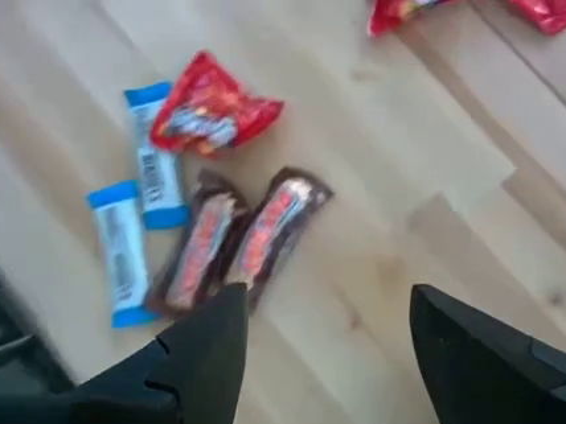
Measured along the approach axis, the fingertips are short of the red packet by 181 millimetres.
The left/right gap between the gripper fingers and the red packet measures 67 millimetres to the left.
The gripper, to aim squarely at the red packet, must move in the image up.
